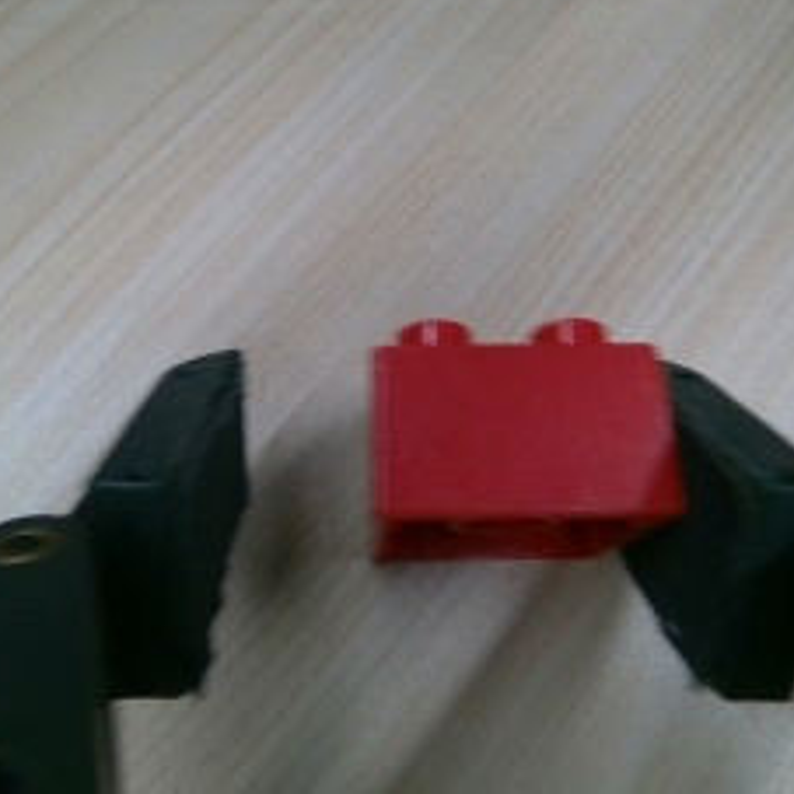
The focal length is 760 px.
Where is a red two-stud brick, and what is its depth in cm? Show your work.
Position in the image: (519, 445)
Edges: (371, 441), (671, 435)
Apparent span = sqrt((671 - 371)^2 + (441 - 435)^2) = 300 px
Real span: about 3.1 cm
Depth = focal length * real span / apparent span = 760 * 3.1 / 300 = 7.9 cm
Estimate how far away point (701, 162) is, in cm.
13.1
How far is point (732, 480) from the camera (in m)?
0.068
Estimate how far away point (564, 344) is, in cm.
8.2
